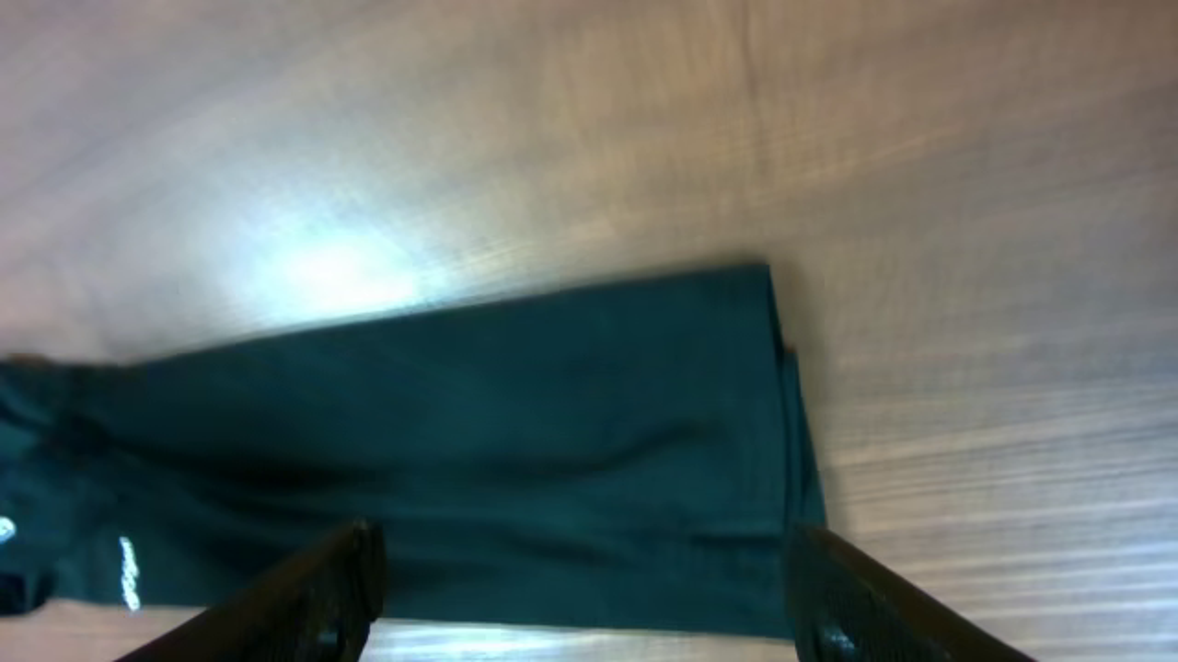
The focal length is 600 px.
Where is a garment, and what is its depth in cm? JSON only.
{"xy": [562, 438], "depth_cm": 30.0}
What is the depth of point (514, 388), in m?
0.31
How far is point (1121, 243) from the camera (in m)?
0.23
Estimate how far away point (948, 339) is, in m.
0.25
